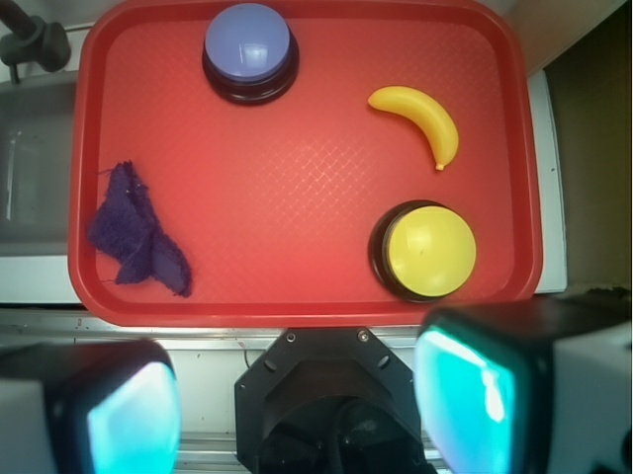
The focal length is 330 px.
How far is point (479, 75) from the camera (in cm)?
29.6
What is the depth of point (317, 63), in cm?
29.5
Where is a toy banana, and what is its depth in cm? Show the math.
Pixel: (420, 118)
Opposite edges: (387, 87), (455, 153)
Span in the image = √((455 − 387)² + (153 − 87)²) = 95 px
Actual span ≈ 8.0 cm
Depth = focal length × actual span / span in the image = 330 × 8.0 / 95 = 27.8 cm
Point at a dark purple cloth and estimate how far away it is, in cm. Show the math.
Pixel: (136, 234)
Opposite edges: (107, 255), (160, 225)
Span in the image = √((160 − 107)² + (255 − 225)²) = 61 px
Actual span ≈ 5.1 cm
Depth = focal length × actual span / span in the image = 330 × 5.1 / 61 = 27.6 cm
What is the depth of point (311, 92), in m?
0.292
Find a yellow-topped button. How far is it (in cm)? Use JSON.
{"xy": [424, 251], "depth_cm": 24.7}
